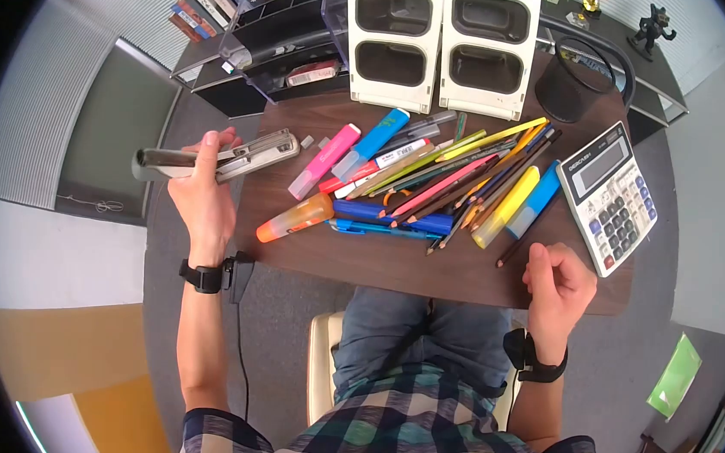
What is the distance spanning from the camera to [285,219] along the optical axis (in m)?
0.31

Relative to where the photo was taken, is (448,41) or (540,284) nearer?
(540,284)

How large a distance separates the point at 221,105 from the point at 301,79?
3.924 feet

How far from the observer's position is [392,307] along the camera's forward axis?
0.49m

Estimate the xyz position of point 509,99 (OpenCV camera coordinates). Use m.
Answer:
(0.170, -0.153, 0.251)

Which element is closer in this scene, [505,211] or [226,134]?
[505,211]

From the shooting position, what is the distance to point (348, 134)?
0.32 m

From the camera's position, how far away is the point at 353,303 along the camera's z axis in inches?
20.96

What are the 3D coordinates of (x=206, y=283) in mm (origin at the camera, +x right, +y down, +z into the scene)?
(-191, 67, 276)

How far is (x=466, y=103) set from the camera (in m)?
0.28

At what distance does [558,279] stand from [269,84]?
0.46 m

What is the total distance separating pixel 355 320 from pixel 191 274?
1.091 ft

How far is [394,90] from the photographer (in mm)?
291

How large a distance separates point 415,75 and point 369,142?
3.87 inches

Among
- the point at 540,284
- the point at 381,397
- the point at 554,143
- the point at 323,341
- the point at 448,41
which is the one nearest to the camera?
the point at 540,284

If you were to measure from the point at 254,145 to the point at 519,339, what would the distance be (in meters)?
0.41

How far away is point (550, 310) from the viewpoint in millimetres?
188

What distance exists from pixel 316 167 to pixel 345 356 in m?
0.38

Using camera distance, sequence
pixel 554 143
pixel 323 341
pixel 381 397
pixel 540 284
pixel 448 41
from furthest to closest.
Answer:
pixel 323 341 > pixel 381 397 > pixel 554 143 > pixel 448 41 > pixel 540 284

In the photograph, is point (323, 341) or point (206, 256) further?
point (323, 341)

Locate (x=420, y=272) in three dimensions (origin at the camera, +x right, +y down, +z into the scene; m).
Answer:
(0.066, 0.052, 0.295)

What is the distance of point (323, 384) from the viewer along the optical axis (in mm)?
582

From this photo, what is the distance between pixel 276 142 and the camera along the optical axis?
316 millimetres
